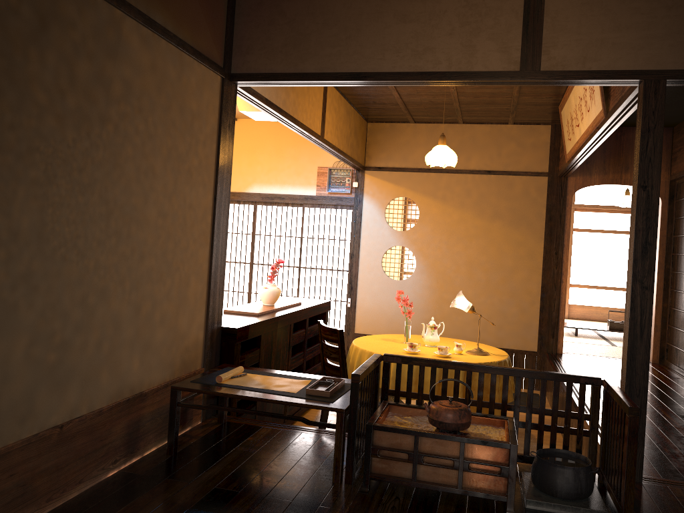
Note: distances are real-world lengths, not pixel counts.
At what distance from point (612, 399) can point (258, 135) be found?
19.0 feet

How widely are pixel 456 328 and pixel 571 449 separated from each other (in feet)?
8.38

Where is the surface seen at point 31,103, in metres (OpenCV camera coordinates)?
(-1.08, -0.47, 2.05)

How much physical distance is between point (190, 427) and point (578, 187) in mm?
5143

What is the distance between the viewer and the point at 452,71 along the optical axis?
3198mm

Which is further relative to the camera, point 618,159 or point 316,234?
point 316,234

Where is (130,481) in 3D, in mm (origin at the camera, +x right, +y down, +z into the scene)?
(-910, 1045, 2550)

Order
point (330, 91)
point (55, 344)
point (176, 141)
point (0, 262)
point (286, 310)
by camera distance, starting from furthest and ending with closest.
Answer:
point (330, 91) > point (286, 310) > point (176, 141) > point (55, 344) > point (0, 262)

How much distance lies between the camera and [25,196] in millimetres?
2053

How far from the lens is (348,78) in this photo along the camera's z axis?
334cm

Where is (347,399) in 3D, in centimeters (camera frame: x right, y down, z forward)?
(2, 77, 284)

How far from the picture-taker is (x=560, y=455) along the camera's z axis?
9.01 ft

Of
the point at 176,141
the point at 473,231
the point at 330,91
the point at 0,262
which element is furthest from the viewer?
the point at 473,231

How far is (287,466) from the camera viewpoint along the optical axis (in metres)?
2.84

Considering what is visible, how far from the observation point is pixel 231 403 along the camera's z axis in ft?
11.8

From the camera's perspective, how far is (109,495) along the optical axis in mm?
2407

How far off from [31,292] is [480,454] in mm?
1881

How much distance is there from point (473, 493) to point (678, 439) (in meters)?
1.97

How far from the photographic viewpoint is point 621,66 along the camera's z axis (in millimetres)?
3001

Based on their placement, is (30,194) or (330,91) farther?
(330,91)

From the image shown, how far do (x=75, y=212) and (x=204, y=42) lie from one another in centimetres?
135

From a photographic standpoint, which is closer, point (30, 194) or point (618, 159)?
point (30, 194)

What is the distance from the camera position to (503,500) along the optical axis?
8.04 ft
